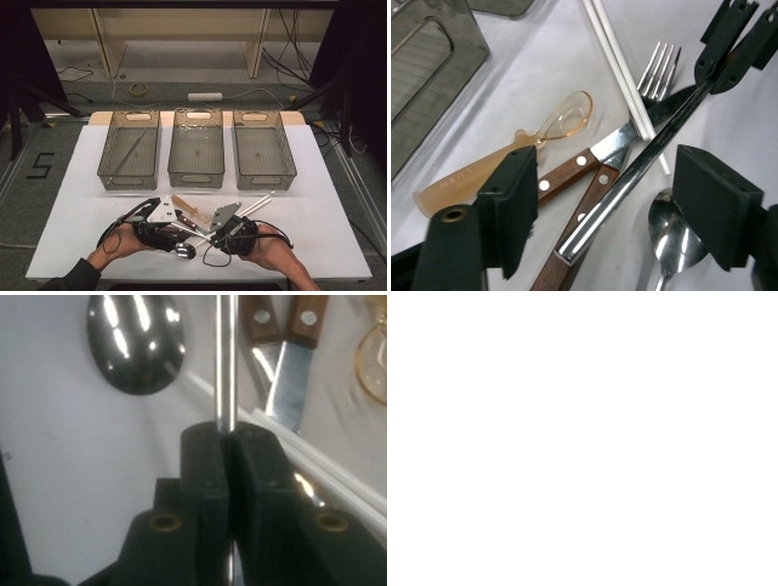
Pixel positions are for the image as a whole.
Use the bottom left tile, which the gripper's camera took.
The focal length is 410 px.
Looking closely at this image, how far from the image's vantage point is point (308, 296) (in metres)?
0.162

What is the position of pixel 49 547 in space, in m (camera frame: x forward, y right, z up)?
(0.149, -0.052, -0.039)

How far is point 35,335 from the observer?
16.4 cm

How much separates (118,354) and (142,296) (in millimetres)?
24

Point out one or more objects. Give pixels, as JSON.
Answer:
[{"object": "shiny metal stick", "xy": [223, 314]}]

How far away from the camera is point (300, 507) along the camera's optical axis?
7.1cm

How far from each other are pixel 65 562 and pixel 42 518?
18 millimetres

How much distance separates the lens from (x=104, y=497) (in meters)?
0.154

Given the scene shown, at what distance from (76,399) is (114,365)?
2.0cm

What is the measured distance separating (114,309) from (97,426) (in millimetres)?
45

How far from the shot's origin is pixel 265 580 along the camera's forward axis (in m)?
0.073

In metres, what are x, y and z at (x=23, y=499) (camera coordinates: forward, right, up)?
(0.152, -0.063, -0.022)

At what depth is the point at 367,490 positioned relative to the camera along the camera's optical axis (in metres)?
0.160

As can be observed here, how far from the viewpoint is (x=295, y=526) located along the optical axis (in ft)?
0.224

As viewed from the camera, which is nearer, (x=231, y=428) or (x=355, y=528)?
(x=355, y=528)

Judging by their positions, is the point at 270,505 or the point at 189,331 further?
the point at 189,331

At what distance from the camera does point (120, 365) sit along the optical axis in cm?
15.8

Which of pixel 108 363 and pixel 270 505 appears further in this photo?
pixel 108 363
